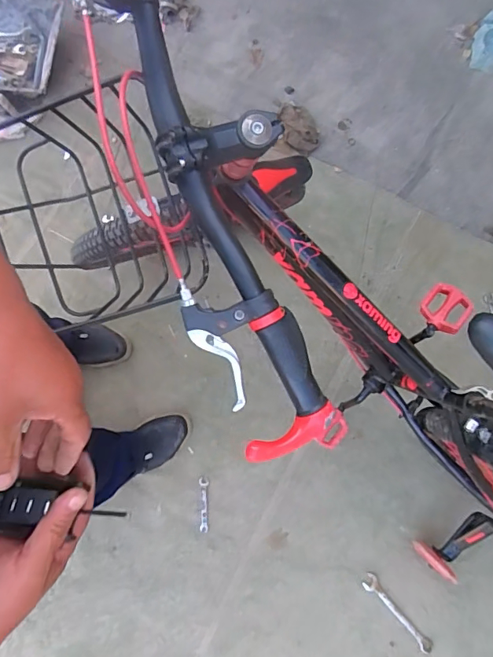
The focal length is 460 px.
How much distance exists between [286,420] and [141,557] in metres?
0.44

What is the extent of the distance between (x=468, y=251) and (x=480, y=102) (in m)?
0.42

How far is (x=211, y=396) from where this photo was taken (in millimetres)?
1128

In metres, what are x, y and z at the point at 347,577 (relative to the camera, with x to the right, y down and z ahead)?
(0.223, 0.542, 1.065)

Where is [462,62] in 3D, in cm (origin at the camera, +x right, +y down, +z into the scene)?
(59.7, -73.4, 118.1)

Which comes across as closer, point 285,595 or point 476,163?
point 285,595

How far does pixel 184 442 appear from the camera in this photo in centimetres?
112.5

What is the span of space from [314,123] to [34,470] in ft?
3.68

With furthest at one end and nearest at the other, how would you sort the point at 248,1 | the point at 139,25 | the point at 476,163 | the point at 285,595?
the point at 248,1 > the point at 476,163 > the point at 285,595 > the point at 139,25

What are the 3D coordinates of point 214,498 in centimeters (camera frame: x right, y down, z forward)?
(-7.4, 39.0, 111.0)

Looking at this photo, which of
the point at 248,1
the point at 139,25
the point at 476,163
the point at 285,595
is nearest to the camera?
the point at 139,25

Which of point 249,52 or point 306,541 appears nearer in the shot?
point 306,541

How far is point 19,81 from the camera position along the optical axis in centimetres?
124.8

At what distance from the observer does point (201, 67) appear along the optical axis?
123.0cm

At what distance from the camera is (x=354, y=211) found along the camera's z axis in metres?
1.18

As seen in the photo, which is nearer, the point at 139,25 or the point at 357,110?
the point at 139,25

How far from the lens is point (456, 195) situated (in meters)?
1.17

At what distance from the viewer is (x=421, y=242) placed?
1.17m

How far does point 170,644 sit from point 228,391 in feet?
1.76

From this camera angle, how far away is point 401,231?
1166mm

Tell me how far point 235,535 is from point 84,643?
38.3 cm

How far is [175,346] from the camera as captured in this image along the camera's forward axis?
46.11 inches

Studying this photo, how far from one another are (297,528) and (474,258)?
785 millimetres
